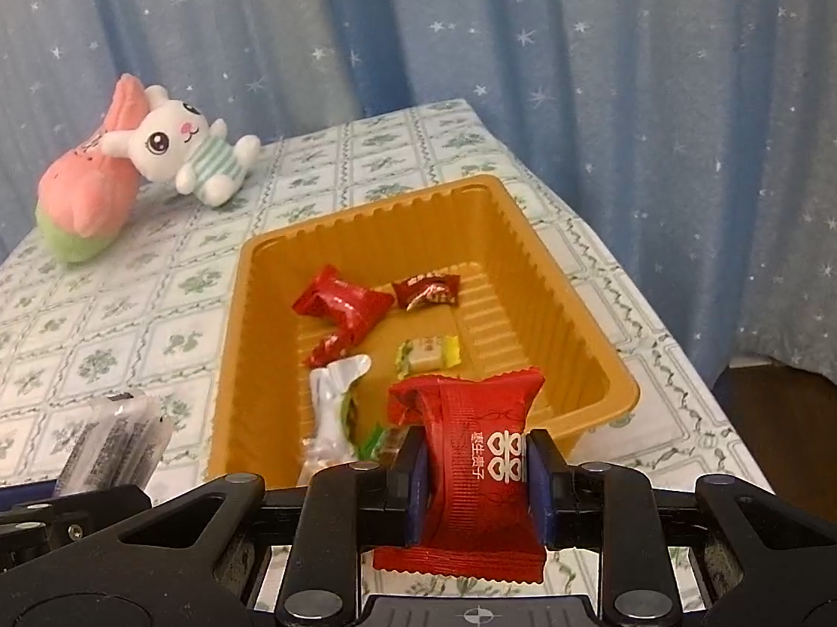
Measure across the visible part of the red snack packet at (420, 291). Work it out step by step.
Physical span ≈ 4.9 cm
Edges: (395, 295), (459, 286)
Apparent span = √((459 - 395)² + (295 - 286)²) = 65 px
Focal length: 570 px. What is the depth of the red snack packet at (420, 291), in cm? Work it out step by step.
Depth = focal length × physical span / apparent span = 570 × 4.9 / 65 = 43.0 cm
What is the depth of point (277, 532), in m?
0.086
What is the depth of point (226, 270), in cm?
51.5
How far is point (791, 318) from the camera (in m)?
1.160
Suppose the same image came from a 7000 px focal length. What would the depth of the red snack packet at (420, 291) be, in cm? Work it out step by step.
Depth = focal length × physical span / apparent span = 7000 × 4.9 / 65 = 527.7 cm
